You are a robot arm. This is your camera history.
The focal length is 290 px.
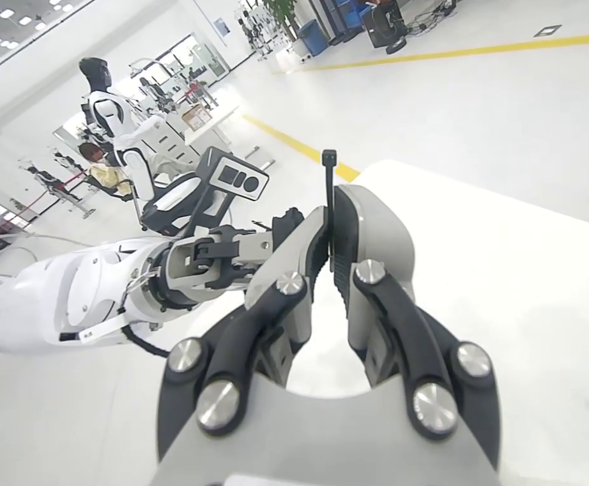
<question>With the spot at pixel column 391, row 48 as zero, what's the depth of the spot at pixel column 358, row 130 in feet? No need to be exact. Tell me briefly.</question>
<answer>Around -2 ft, I think.</answer>
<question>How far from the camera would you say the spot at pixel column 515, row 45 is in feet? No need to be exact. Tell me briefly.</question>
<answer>Its depth is about 5 ft.</answer>
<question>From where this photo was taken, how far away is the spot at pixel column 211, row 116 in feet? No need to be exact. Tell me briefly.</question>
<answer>Close to 9 ft.</answer>
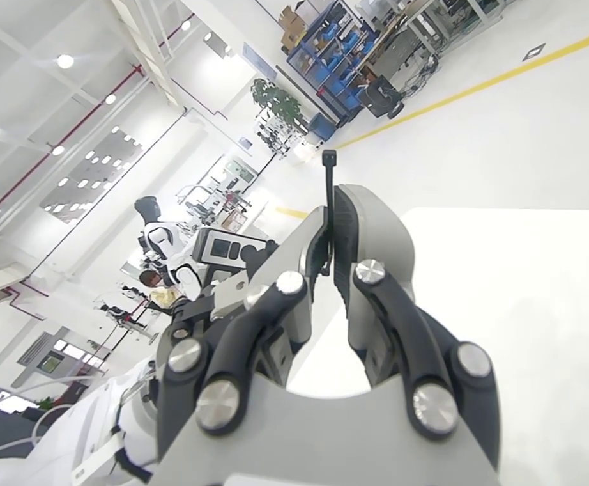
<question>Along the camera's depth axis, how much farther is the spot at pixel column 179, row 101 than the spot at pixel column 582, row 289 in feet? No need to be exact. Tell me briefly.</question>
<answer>Estimated 24 ft.</answer>
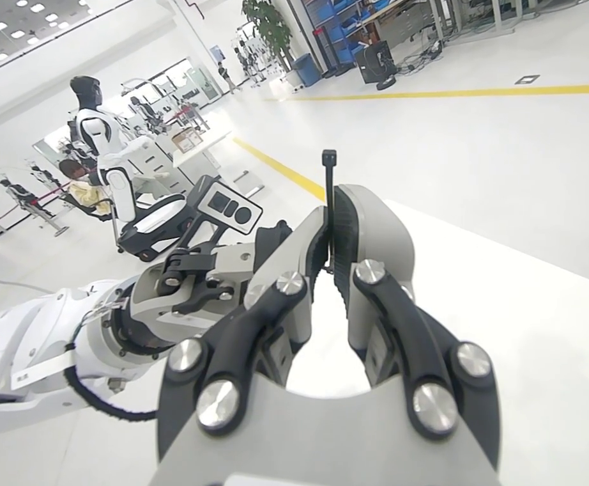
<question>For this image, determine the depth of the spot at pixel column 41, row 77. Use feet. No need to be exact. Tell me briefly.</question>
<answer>Somewhere near 20 ft.</answer>
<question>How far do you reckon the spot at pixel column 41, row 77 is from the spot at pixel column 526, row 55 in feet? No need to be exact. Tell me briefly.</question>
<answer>Just about 27 ft.</answer>
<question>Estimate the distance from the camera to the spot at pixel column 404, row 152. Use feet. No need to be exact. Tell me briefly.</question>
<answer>Approximately 6 ft.</answer>
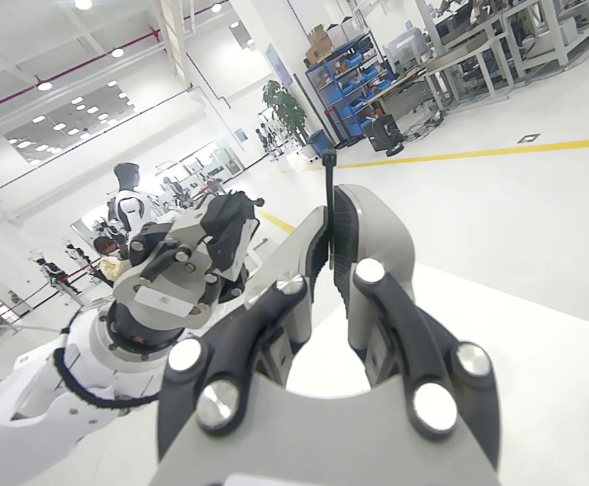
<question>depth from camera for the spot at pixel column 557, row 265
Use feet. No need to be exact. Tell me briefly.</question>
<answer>4 ft or so.</answer>
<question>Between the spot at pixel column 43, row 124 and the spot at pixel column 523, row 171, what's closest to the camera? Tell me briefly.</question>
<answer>The spot at pixel column 523, row 171 is in front.</answer>
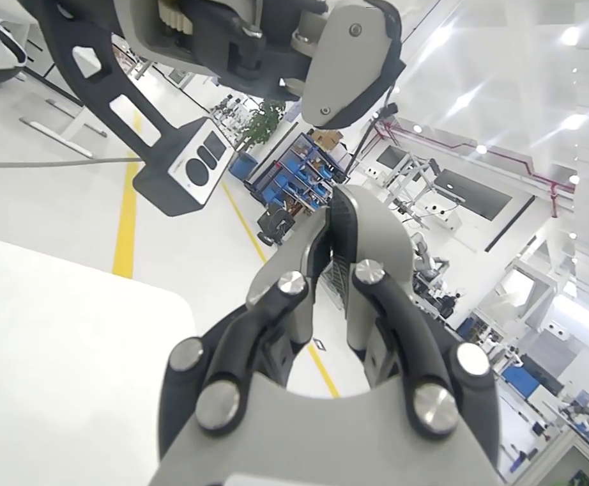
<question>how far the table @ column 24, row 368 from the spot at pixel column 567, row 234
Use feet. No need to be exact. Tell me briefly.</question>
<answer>I get 46 ft.</answer>
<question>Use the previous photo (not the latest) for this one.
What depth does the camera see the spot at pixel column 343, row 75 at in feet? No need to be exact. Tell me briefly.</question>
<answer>Close to 15 ft.</answer>
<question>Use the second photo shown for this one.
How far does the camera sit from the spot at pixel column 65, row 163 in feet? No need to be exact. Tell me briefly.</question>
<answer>27 ft or so.</answer>
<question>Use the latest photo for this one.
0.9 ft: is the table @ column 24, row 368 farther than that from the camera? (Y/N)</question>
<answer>Y.</answer>
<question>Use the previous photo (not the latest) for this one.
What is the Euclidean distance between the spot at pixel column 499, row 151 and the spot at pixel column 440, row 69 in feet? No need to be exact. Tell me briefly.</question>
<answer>Estimated: 6 ft.</answer>
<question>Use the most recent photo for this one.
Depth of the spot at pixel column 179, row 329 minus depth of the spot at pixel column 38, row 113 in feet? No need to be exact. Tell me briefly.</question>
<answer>That's about -6 ft.</answer>
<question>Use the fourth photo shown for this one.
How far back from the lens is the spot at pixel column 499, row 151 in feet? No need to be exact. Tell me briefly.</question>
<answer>Estimated at 7 ft.</answer>
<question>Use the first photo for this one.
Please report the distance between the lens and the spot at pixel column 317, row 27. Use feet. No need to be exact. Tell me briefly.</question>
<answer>About 15 ft.</answer>
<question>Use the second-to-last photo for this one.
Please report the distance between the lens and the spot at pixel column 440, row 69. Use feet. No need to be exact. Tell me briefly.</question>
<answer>Somewhere near 10 ft.</answer>
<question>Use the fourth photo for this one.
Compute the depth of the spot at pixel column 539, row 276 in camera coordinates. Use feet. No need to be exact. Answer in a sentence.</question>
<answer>The camera is 4 ft from the spot at pixel column 539, row 276.</answer>
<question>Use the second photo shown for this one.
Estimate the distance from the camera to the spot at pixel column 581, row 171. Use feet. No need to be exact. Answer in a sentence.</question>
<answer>The spot at pixel column 581, row 171 sits about 3 ft away.</answer>
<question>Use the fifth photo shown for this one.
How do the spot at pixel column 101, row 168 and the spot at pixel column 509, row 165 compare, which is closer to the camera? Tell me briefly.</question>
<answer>Pretty sure it's the spot at pixel column 101, row 168.</answer>
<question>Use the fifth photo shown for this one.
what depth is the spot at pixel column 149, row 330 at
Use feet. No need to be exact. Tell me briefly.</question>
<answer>Somewhere near 2 ft.</answer>
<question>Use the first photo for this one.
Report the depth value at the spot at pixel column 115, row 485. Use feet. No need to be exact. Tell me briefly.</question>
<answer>Depth: 5 ft.</answer>
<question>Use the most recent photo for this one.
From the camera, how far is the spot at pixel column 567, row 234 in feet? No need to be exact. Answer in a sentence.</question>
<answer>The camera is 32 ft from the spot at pixel column 567, row 234.</answer>
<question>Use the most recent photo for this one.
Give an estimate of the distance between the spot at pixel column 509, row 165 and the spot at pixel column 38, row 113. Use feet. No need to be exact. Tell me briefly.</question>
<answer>Close to 40 ft.</answer>
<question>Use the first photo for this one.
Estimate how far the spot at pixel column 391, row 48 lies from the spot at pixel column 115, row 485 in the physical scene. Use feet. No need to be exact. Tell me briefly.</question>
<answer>Roughly 13 ft.</answer>
